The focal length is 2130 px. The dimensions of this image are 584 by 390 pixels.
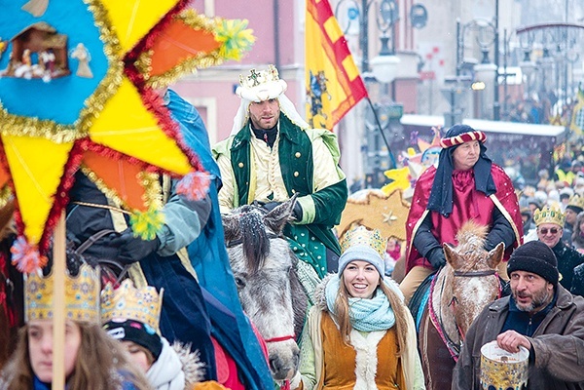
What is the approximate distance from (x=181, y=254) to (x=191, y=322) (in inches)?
12.7

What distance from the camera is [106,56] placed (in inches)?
259

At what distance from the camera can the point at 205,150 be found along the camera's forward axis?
9035 mm

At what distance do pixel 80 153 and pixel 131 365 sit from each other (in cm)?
71

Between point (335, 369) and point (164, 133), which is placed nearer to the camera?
point (164, 133)

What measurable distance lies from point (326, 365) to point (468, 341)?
0.81 m

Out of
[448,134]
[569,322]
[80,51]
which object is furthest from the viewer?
[448,134]

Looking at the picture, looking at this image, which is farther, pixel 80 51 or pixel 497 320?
pixel 497 320

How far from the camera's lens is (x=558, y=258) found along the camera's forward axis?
57.7 feet

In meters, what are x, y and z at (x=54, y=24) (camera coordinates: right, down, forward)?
(-0.72, -0.52, 6.50)

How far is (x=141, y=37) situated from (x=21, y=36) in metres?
0.39

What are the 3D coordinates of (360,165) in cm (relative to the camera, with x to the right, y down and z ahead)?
(214, -93, 6666)

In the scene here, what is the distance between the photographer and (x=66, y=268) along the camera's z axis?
7228 millimetres

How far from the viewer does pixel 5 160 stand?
21.7 feet

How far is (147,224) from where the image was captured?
261 inches

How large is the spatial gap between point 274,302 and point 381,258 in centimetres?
146

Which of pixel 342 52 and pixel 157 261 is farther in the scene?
pixel 342 52

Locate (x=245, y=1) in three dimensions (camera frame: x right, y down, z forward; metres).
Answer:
(-1.12, -4.69, 51.82)

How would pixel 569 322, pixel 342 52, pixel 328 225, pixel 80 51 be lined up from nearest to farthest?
1. pixel 80 51
2. pixel 569 322
3. pixel 328 225
4. pixel 342 52

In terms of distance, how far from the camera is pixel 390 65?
40.7 metres

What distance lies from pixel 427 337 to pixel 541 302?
290 cm

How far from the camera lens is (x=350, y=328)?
11.9m

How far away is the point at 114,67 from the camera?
6.59 meters
